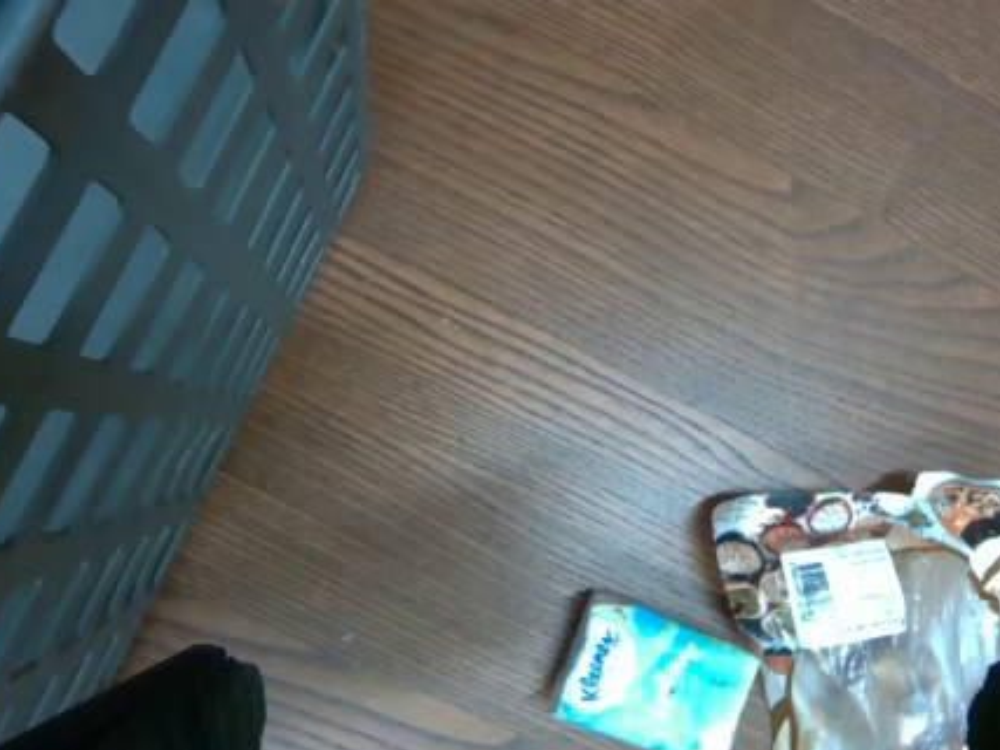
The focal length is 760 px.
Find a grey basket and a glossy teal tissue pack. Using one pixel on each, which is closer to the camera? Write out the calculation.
Grey basket: at (113, 141), depth ≈ 12.5 cm
Glossy teal tissue pack: at (654, 680), depth ≈ 30.9 cm
Compare the depths: 12.5 < 30.9
Answer: grey basket
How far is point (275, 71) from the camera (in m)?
0.18
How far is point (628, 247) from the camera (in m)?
0.35
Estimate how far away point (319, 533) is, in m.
0.32
